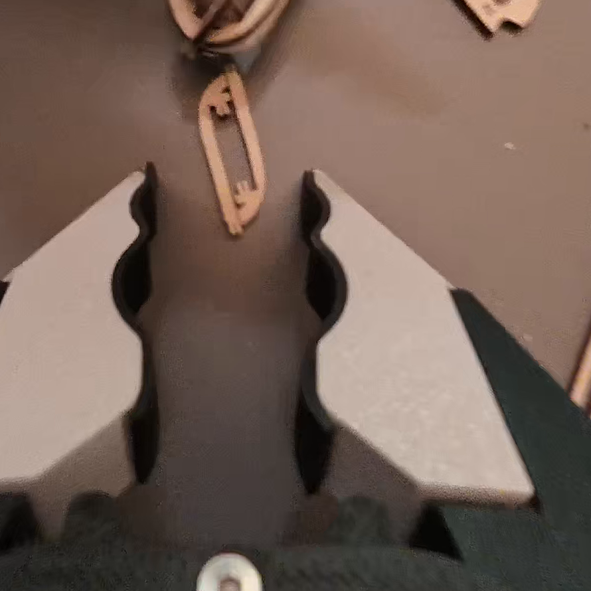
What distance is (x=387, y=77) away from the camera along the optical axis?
0.517 ft

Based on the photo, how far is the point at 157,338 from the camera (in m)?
0.152

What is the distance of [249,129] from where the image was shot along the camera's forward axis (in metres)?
0.150

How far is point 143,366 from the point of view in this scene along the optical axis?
0.254 ft

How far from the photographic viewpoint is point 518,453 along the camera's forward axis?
74 millimetres

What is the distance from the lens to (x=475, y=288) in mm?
164

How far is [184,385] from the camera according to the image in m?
0.154

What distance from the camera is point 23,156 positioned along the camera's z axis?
0.144 metres
